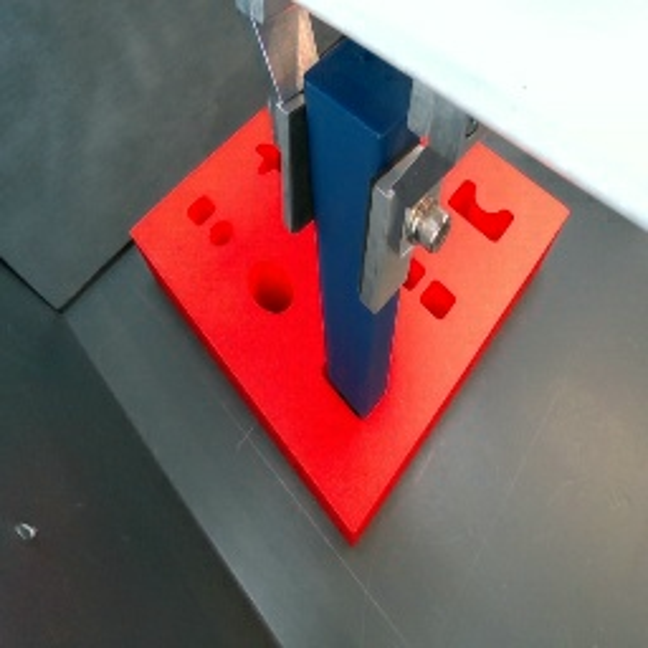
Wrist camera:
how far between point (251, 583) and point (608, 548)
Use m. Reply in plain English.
Straight line: 0.223 m.
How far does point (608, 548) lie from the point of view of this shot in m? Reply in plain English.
0.244 m, roughly.
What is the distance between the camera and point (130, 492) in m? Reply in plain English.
It's roughly 0.232 m from the lens.
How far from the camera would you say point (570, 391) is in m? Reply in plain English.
Point (570, 391) sits about 0.283 m away.
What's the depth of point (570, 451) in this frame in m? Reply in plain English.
Point (570, 451) sits about 0.267 m away.
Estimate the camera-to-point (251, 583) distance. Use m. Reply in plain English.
Maybe 0.248 m.
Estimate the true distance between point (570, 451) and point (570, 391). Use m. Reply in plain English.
It's about 0.035 m.
